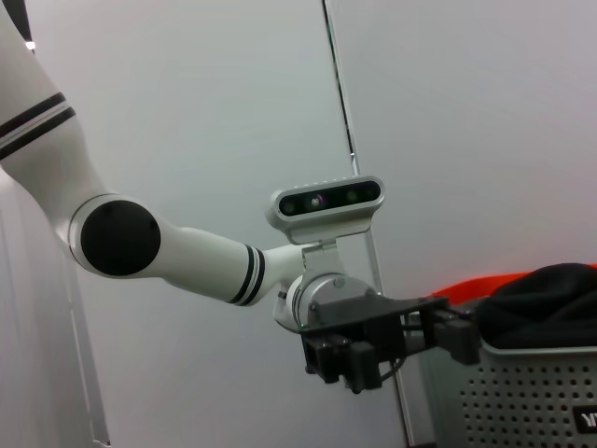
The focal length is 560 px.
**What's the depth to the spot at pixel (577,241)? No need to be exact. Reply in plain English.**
72 cm.

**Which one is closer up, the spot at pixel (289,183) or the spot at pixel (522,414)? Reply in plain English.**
The spot at pixel (522,414) sits closer.

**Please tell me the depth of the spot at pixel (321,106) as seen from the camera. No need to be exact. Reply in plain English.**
Looks like 71 cm.

